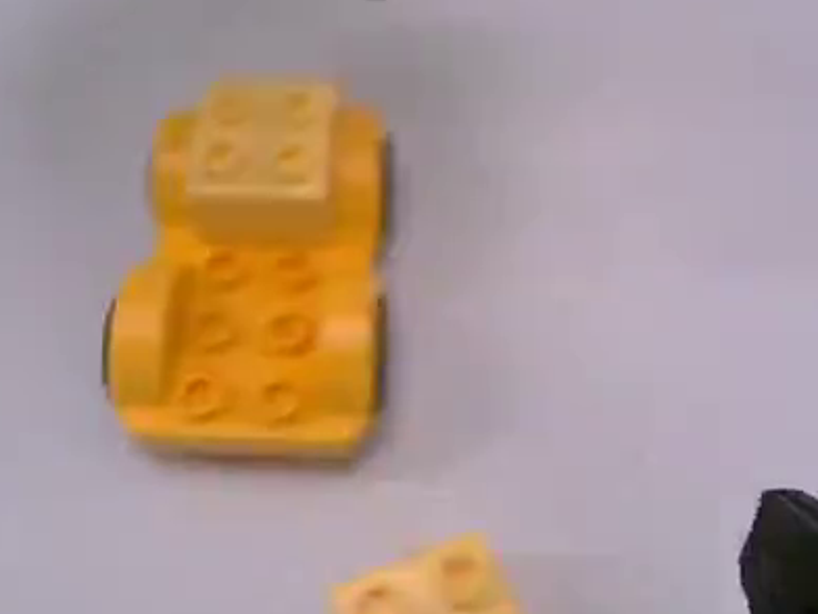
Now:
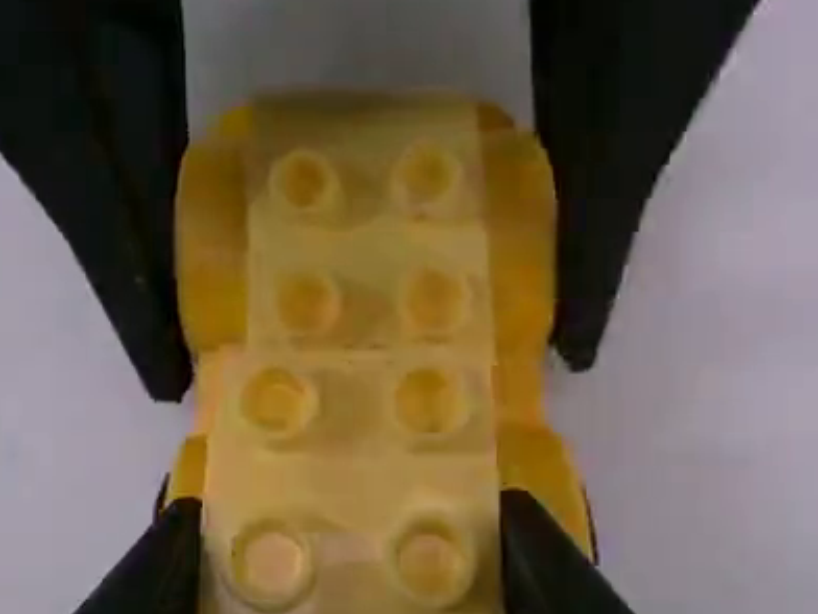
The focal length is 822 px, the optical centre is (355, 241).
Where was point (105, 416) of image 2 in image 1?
[35, 349]
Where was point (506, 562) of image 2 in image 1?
on the gripper
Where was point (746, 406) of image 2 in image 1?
[467, 315]
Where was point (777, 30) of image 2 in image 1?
[487, 104]
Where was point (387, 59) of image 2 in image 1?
hidden
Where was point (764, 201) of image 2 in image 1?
[479, 198]
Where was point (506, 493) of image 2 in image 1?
on the gripper
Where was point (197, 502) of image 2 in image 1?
on the gripper
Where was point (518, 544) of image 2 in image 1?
on the gripper
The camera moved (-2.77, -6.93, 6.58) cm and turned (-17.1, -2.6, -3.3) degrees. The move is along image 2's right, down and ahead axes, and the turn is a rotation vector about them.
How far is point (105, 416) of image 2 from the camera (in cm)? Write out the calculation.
Match in image 1: (35, 349)
Lens distortion: small
Corrected for the turn = (35, 349) rotated by (17.1, 2.6, 3.3) degrees = (76, 85)
Parallax in y = 85 - 416 = -331 px
Pixels from centre = 85 - 241 = -156 px
Depth = (focal length × move down - pixels from centre × move ahead) / parallax = (822 × (-6.93) - (-156) × 6.58) / (-331) = (-5696.46 - (-1026.48)) / (-331) = -4669.98 / (-331) = 14.1 cm
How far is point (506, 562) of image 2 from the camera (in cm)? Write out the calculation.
Match in image 1: it moves with the camera, so can't triangulate
Estimated depth ≈ 8.0 cm
